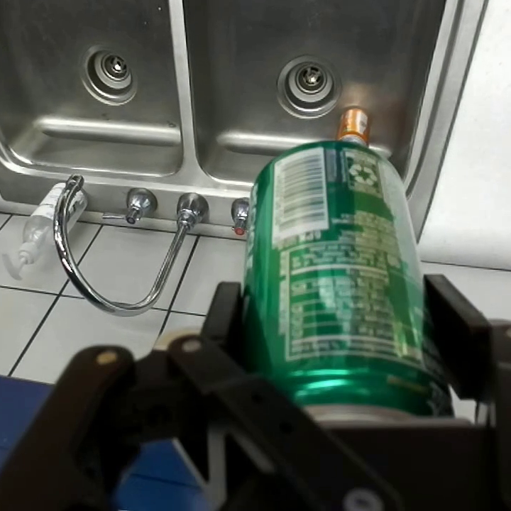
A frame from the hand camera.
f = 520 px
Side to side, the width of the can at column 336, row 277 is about 2.0 in.
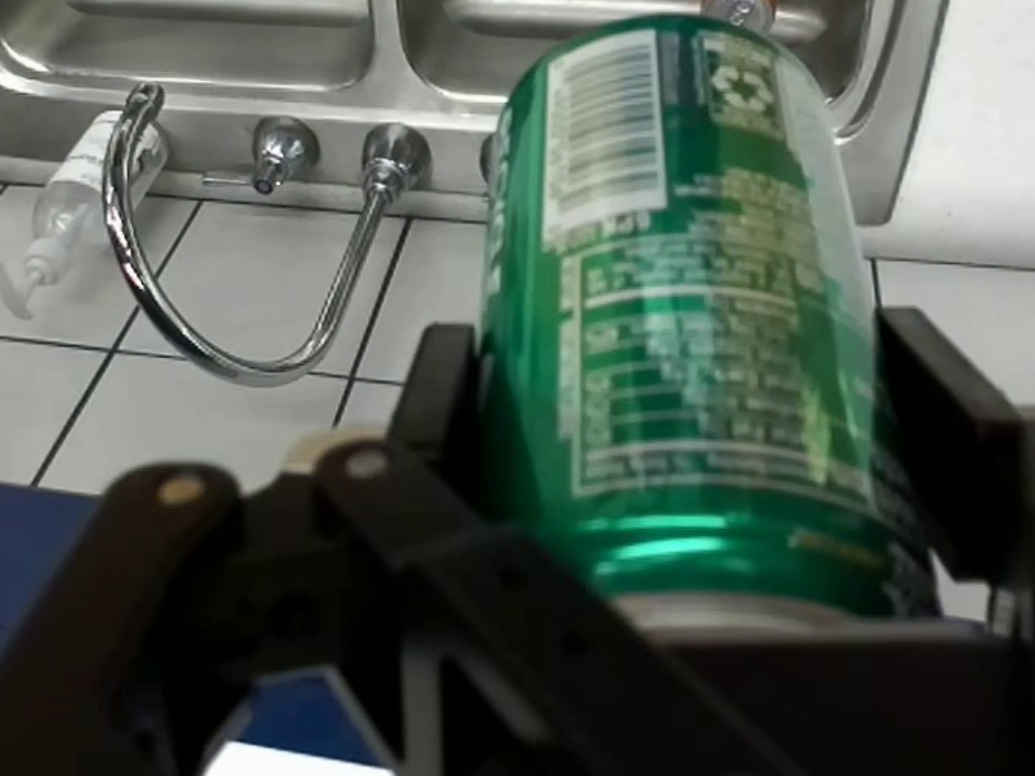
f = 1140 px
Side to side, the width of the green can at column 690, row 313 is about 2.0 in.
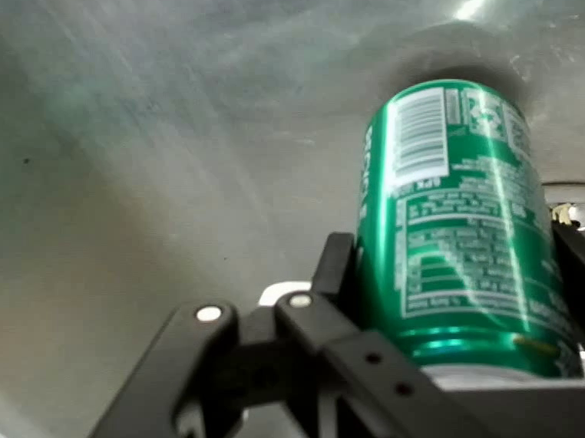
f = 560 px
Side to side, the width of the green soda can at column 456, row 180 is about 2.1 in.
